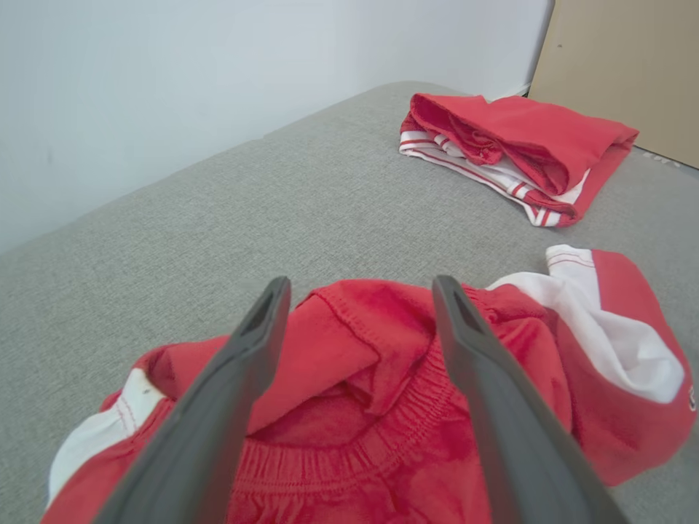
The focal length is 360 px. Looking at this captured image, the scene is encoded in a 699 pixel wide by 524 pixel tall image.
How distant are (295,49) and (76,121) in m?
0.32

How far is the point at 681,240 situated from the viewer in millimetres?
280

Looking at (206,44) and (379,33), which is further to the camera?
(379,33)

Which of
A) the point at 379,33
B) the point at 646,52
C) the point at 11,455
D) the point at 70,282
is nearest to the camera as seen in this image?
the point at 11,455

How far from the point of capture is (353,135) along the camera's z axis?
1.257 ft

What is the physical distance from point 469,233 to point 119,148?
0.43 meters

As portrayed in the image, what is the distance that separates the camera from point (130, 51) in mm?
402

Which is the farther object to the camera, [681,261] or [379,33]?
[379,33]

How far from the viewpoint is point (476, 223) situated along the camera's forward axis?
0.27 metres

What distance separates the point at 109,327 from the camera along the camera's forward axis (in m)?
0.21

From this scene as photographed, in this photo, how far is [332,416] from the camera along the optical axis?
0.14 meters

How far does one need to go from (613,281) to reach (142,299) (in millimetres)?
292

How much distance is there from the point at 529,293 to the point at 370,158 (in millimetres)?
206

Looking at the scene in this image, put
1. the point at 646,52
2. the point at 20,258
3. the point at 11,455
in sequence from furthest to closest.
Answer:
the point at 646,52
the point at 20,258
the point at 11,455

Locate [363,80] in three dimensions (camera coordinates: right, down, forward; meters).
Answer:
(0.028, -0.344, 0.674)

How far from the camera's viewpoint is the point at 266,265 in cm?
24.2

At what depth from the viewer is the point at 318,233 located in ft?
0.87

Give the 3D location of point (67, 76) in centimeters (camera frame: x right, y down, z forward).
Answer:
(-29.8, -19.7, 37.2)

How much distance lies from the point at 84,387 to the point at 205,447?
17.0cm

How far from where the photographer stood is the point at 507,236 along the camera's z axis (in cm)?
26.3

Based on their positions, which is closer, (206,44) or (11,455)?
(11,455)

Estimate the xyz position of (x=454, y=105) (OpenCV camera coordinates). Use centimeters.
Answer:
(9.5, -14.1, 31.8)

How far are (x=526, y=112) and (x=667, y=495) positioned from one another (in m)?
0.32
